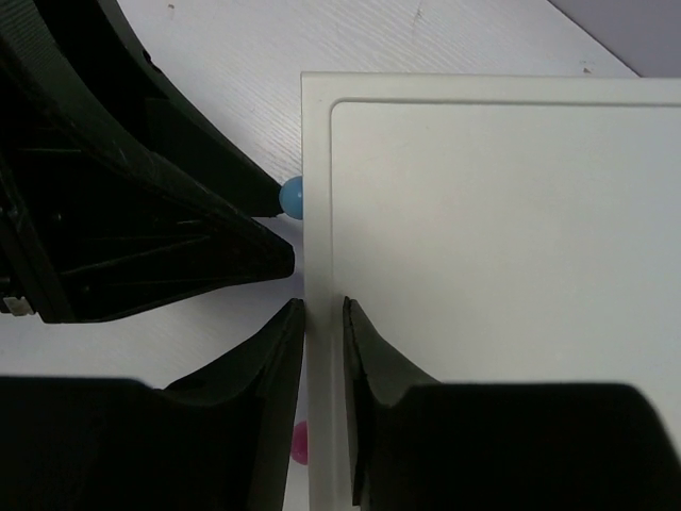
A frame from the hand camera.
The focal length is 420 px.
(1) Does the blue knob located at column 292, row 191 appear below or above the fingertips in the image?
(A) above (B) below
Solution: (A)
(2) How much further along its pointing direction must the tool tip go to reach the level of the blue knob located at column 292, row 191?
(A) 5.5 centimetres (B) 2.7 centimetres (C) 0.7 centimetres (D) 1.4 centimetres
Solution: (A)
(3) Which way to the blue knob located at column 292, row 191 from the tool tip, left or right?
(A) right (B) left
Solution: (B)
